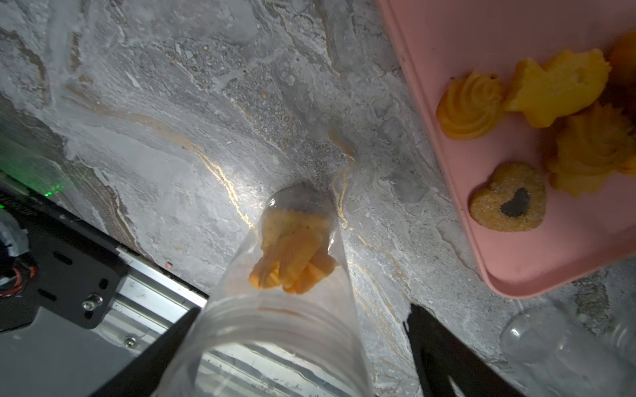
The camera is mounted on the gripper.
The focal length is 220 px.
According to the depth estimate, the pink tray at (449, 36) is 13.9cm from the camera.
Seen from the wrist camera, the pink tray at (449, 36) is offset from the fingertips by 8.7cm to the right.
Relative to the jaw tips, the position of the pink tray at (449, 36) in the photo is higher.
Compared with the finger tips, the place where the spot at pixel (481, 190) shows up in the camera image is higher.
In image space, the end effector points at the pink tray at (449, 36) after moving up.
